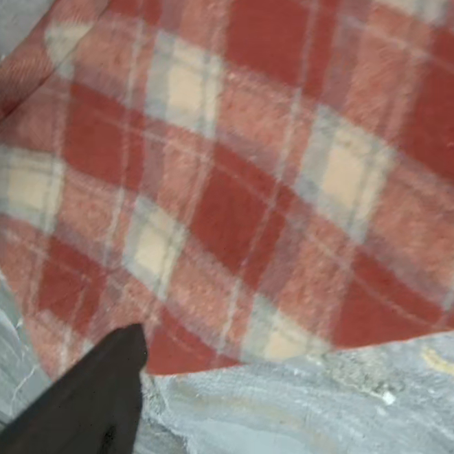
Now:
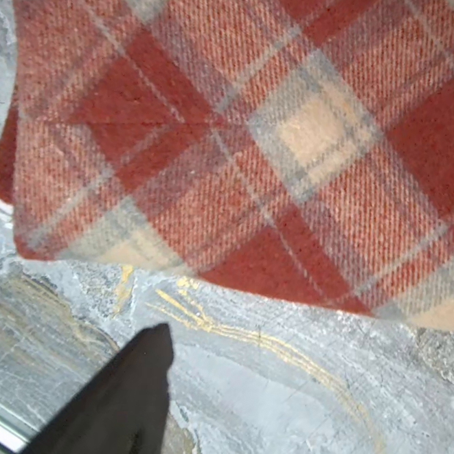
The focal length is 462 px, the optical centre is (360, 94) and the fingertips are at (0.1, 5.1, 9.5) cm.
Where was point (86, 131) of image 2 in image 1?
[48, 311]
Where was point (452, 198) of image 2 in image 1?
[238, 256]
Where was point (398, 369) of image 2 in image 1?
[327, 395]
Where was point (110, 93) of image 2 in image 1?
[50, 284]
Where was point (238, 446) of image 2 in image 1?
out of view
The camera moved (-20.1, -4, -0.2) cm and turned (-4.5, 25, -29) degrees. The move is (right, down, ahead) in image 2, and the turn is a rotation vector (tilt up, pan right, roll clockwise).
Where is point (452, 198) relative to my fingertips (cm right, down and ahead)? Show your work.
Match in image 1: (238, 256)
Lens distortion: small
With the camera's turn undone = (238, 256) rotated by (4.5, -25, 29) degrees = (-91, 99)
Parallax in x = -91 - 452 = -543 px
Pixels from centre = -91 - 360 = -451 px
Depth = (focal length * move right - pixels from centre * move ahead) / parallax = (462 * (-20.1) - (-451) * (-0.2)) / (-543) = (-9286.2 - 90.2) / (-543) = -9376.4 / (-543) = 17.3 cm
Right of the camera: about 3.5 cm
Down from the camera: about 3.6 cm
From the fingertips = (right, down, depth) - fingertips = (3.5, 3.6, 17.3) - (0.1, 5.1, 9.5) = (3.4, -1.5, 7.8) cm
Is that point where the fingertips would close? no
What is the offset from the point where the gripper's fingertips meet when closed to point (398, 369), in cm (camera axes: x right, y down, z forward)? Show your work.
Match in image 1: (327, 395)
Lens distortion: small
With the camera's turn undone = (327, 395) rotated by (4.5, -25, 29) degrees = (-50, 288)
Parallax in x = -50 - 398 = -448 px
Pixels from centre = -50 - 360 = -410 px
Depth = (focal length * move right - pixels from centre * move ahead) / parallax = (462 * (-20.1) - (-410) * (-0.2)) / (-448) = (-9286.2 - 82) / (-448) = -9368.2 / (-448) = 20.9 cm
Right of the camera: about 1.8 cm
Down from the camera: about 11.6 cm
From the fingertips = (right, down, depth) - fingertips = (1.8, 11.6, 20.9) - (0.1, 5.1, 9.5) = (1.7, 6.5, 11.4) cm
Is that point where the fingertips would close? no
